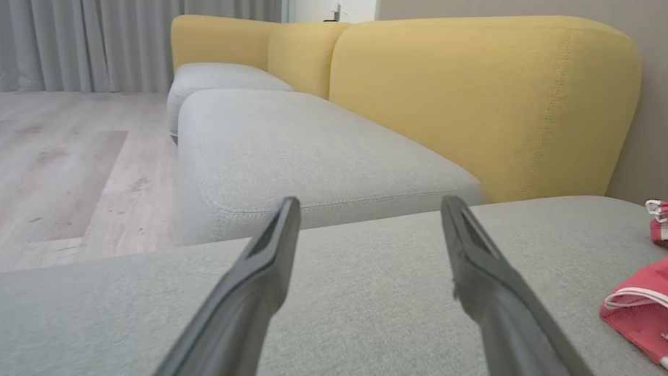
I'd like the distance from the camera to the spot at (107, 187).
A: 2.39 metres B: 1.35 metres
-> B
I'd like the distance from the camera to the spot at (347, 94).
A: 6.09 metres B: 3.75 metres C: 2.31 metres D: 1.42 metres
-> D
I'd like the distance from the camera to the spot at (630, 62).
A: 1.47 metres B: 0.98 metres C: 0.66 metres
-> C
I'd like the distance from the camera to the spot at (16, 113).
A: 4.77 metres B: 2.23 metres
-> B
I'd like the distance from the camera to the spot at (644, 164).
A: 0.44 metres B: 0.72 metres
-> B
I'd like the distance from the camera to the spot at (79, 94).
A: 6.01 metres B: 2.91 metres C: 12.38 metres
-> B
